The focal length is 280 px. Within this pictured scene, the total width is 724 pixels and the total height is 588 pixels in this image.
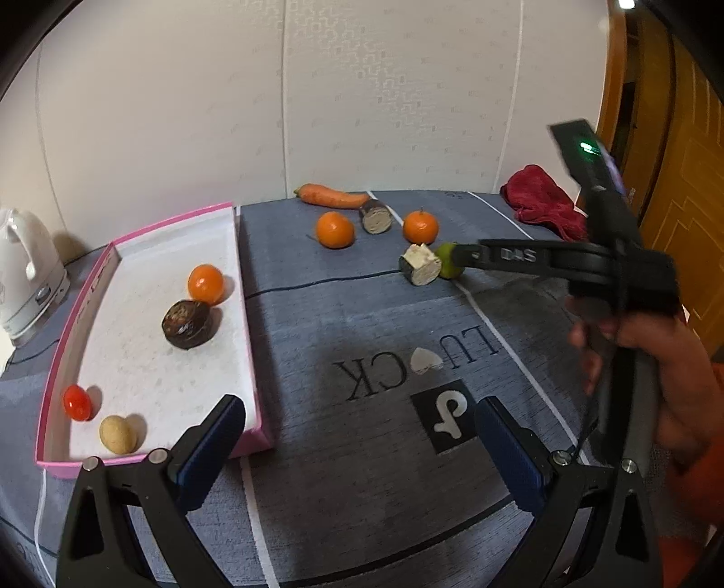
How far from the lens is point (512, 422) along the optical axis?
8.1 cm

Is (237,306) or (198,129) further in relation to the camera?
(198,129)

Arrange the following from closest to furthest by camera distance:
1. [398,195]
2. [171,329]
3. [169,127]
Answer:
[171,329], [169,127], [398,195]

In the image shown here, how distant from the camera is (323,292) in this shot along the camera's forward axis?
0.232m

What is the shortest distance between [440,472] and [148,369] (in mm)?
213

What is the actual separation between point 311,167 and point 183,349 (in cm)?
30.6

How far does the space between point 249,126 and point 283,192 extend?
0.116 m

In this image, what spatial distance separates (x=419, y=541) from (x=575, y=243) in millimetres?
167

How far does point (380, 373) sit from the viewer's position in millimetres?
179

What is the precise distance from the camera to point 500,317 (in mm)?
222

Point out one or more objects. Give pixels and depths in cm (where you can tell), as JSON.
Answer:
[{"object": "small red tomato", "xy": [75, 401]}, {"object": "white kettle", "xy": [24, 276]}, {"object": "dark round fruit", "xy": [186, 324], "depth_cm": 16.9}, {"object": "pink tray", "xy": [246, 362]}, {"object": "green fruit", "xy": [448, 268], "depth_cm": 24.3}, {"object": "blue-grey tablecloth", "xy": [384, 344], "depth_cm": 19.7}]

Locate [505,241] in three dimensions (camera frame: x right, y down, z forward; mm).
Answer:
(85, -43, 141)

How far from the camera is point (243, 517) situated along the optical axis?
0.349ft

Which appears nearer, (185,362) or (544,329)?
(185,362)

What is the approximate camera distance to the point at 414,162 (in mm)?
395

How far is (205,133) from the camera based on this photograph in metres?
0.267

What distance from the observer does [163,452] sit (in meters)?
0.062

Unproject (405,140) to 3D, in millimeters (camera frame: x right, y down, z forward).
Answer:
(72, -270, 365)
